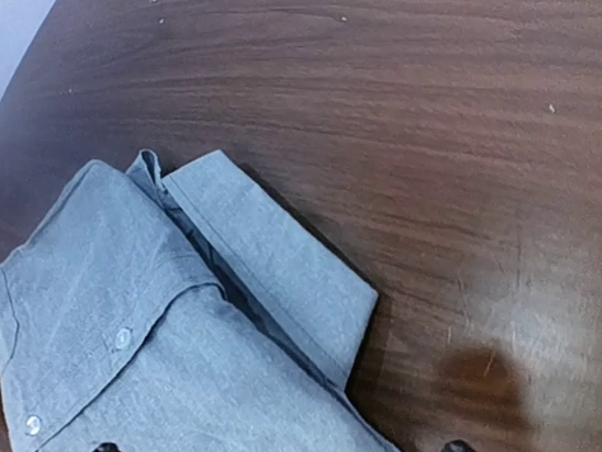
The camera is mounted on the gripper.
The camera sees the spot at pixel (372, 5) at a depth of 261 mm.
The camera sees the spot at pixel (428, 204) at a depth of 205 mm.
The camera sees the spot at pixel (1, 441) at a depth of 312 mm.
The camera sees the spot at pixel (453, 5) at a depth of 232 mm.
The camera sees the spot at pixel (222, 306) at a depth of 192 mm.
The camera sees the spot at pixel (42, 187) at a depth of 390 mm.
